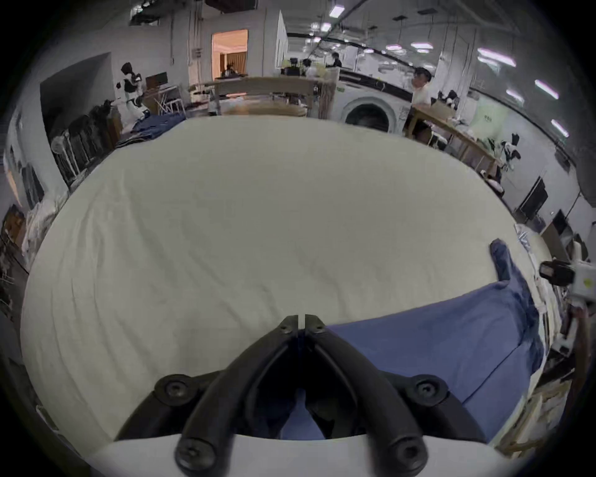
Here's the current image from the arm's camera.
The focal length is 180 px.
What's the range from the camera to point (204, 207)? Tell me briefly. About 0.243 m.
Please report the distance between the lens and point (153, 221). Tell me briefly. It's roughly 0.215 m from the lens.
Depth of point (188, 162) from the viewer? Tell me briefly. Roughly 0.330 m from the viewpoint.
